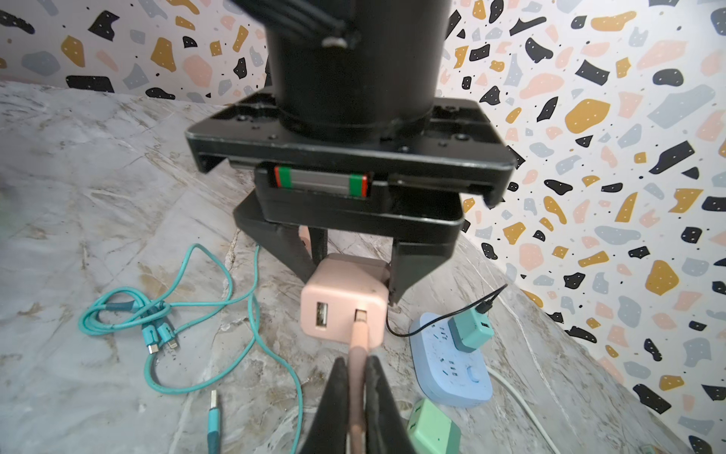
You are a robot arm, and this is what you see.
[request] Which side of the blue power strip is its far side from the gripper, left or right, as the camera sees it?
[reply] right
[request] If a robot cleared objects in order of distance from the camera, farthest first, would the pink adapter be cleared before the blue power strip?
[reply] no
